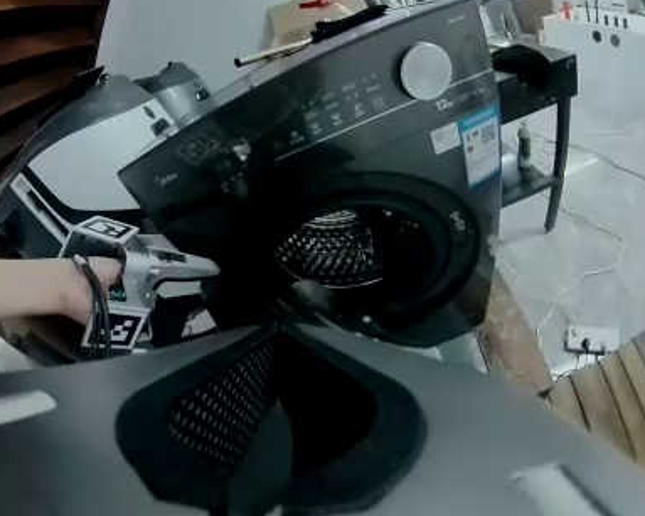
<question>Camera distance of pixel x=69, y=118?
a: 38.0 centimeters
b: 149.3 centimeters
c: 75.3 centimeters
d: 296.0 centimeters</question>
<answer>a</answer>
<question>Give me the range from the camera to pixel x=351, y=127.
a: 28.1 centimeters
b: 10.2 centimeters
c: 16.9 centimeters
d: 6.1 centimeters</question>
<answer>a</answer>
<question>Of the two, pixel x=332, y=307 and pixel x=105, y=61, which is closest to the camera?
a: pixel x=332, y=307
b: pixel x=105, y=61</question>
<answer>a</answer>
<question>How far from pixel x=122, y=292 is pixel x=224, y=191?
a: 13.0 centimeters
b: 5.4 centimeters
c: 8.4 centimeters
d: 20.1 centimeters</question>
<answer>d</answer>
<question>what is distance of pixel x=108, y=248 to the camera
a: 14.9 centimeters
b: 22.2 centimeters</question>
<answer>b</answer>
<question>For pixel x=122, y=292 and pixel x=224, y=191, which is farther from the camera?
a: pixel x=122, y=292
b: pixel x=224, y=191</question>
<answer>b</answer>
